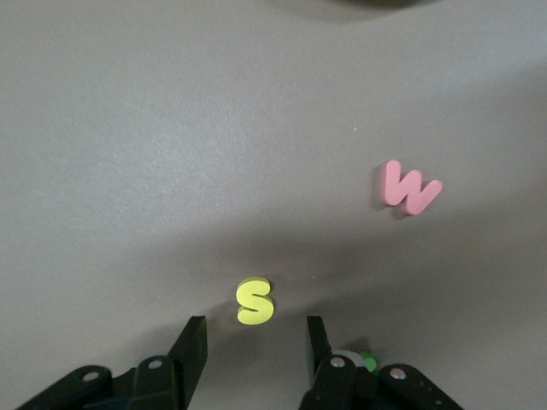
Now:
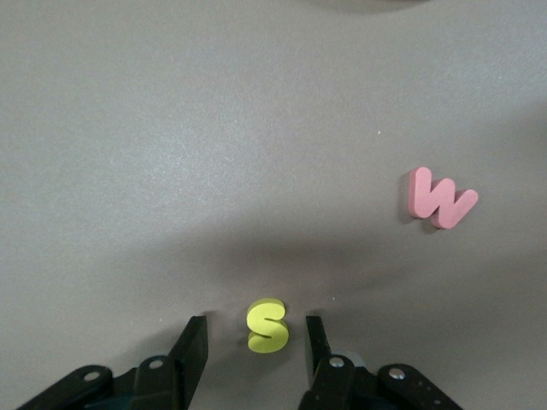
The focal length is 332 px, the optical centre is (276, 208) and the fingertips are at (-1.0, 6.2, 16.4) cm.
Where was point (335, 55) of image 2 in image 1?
[315, 60]
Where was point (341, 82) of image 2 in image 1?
[321, 84]
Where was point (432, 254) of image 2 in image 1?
[402, 238]
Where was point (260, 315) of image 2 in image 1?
[248, 291]
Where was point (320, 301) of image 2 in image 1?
[302, 279]
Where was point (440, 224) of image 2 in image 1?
[408, 211]
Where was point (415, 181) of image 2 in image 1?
[386, 173]
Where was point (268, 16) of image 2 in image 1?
[255, 24]
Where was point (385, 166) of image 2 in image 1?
[359, 159]
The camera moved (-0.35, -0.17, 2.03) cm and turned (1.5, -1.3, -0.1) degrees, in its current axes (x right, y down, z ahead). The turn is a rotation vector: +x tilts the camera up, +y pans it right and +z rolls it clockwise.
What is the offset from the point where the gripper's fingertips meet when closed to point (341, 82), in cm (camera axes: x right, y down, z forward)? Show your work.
Same point in image 1: (321, 84)
Lens distortion: small
Without the rotation = (321, 84) rotated by (-1.5, 1.3, 0.1) degrees = (328, 94)
Parallax in x = 328 - 341 = -13 px
Pixels from centre = 328 - 276 = 52 px
Depth = (focal length * move right - pixels from centre * move ahead) / parallax = (332 * (-0.35) - 52 * 2.03) / (-13) = (-116.2 - 105.56) / (-13) = -221.76 / (-13) = 17.1 cm
Right of the camera = (x - centre x) * depth / focal length = (341 - 276) * 17.1 / 332 = 3.3 cm
Down from the camera = (y - centre y) * depth / focal length = (82 - 208) * 17.1 / 332 = -6.5 cm
Offset = (right, down, depth) - fingertips = (3.3, -6.5, 17.1) - (-1.0, 6.2, 16.4) = (4.3, -12.7, 0.7) cm
Between the fingers? no
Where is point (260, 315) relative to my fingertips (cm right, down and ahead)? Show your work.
Same point in image 1: (248, 291)
Lens distortion: small
Without the rotation = (248, 291) rotated by (-1.5, 1.3, 0.1) degrees = (255, 300)
Parallax in y = 300 - 315 = -15 px
Pixels from centre = 300 - 208 = 92 px
Depth = (focal length * move down - pixels from centre * move ahead) / parallax = (332 * (-0.17) - 92 * 2.03) / (-15) = (-56.44 - 186.76) / (-15) = -243.2 / (-15) = 16.2 cm
Right of the camera = (x - centre x) * depth / focal length = (260 - 276) * 16.2 / 332 = -0.8 cm
Down from the camera = (y - centre y) * depth / focal length = (315 - 208) * 16.2 / 332 = 5.2 cm
Offset = (right, down, depth) - fingertips = (-0.8, 5.2, 16.2) - (-1.0, 6.2, 16.4) = (0.2, -1.0, -0.2) cm
Between the fingers? maybe
